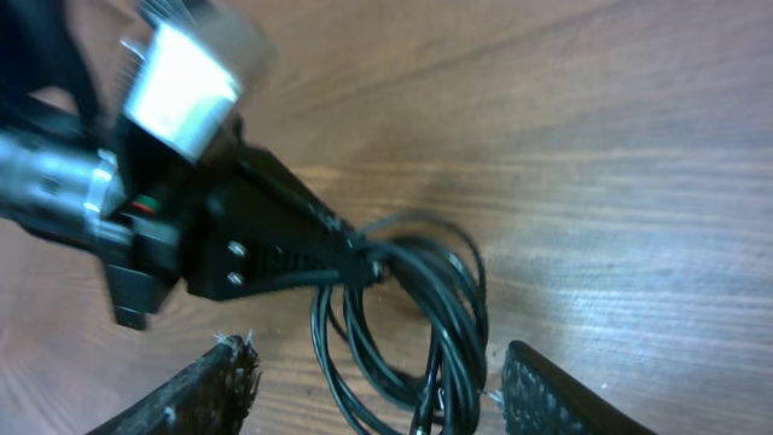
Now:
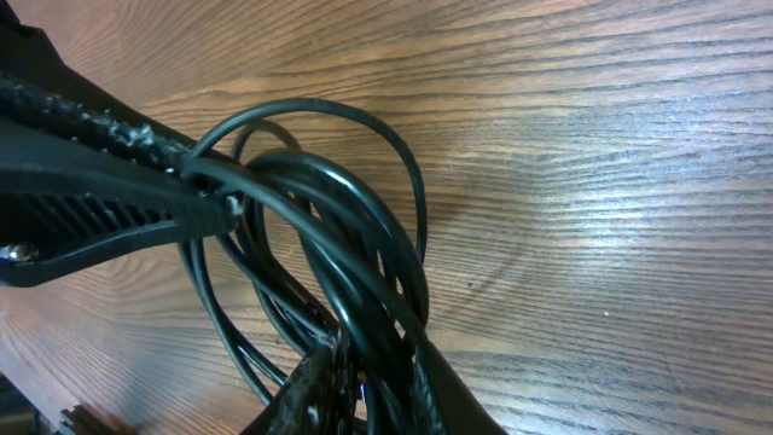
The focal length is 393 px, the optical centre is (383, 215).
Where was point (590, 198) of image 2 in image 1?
[592, 295]
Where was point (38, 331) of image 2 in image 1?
[38, 365]
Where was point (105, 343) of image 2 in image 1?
[118, 383]
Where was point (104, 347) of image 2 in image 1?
[115, 386]
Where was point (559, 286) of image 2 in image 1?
[567, 361]
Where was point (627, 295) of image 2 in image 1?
[619, 373]
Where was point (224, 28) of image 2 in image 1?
[305, 126]
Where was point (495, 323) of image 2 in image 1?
hidden
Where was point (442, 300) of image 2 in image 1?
hidden
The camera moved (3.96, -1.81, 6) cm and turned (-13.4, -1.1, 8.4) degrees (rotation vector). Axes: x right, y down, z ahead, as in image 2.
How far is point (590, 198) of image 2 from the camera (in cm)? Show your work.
Match in image 1: (592, 295)
Lens distortion: small
With the camera's turn undone = (592, 295) rotated by (13.4, 1.1, -8.4) degrees = (602, 171)
Disparity in y = 171 − 198 = -27 px
Pixels from centre = 171 − 215 = -44 px
Depth = (focal length × move down − pixels from centre × move ahead) ÷ disparity = (393 × (-1.81) − (-44) × 6) ÷ (-27) = (-711.33 − (-264)) ÷ (-27) = -447.33 ÷ (-27) = 16.6 cm
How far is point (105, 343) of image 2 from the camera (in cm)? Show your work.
Match in image 1: (118, 383)
Lens distortion: small
With the camera's turn undone = (118, 383) rotated by (13.4, 1.1, -8.4) degrees = (167, 314)
Disparity in x = 167 − 105 = 62 px
Pixels from centre = 167 − 383 = -216 px
Depth = (focal length × move right − pixels from centre × move ahead) ÷ disparity = (393 × 3.96 − (-216) × 6) ÷ 62 = (1556.28 − (-1296)) ÷ 62 = 2852.28 ÷ 62 = 46.0 cm
